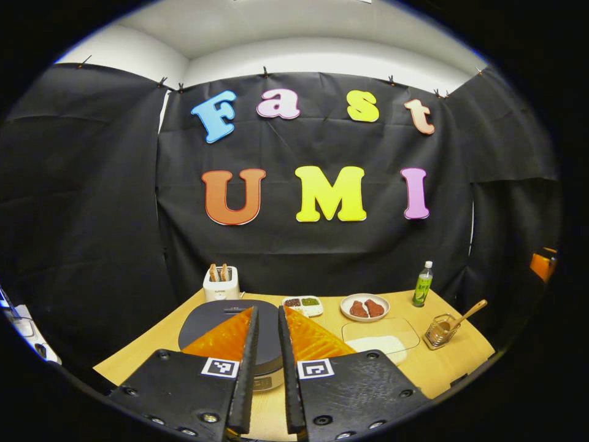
the point at (x=223, y=201) depth (from camera) - 0.894 meters
the point at (x=370, y=344) observed depth - 0.443 meters
lens-to-point at (x=367, y=162) distance - 0.917 meters
foreground pick, the point at (x=401, y=302) vs the point at (x=311, y=360) - the point at (x=311, y=360)
the point at (x=247, y=277) distance from viewpoint - 0.907 meters
